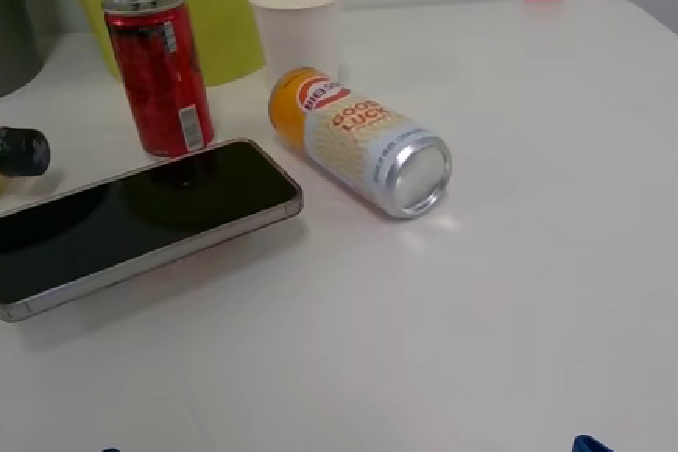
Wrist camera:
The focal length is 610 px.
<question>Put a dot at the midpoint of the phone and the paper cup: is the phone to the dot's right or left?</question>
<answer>left</answer>
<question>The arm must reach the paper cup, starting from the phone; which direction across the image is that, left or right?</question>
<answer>right</answer>
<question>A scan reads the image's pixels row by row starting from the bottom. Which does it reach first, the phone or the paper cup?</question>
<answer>the phone</answer>
